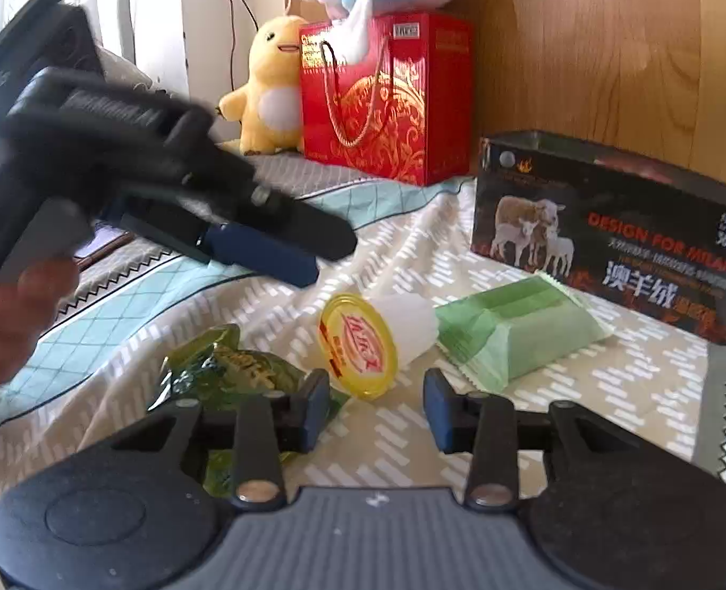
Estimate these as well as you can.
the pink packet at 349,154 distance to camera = no pink packet in this image
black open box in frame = yes
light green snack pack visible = yes
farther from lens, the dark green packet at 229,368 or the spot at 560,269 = the spot at 560,269
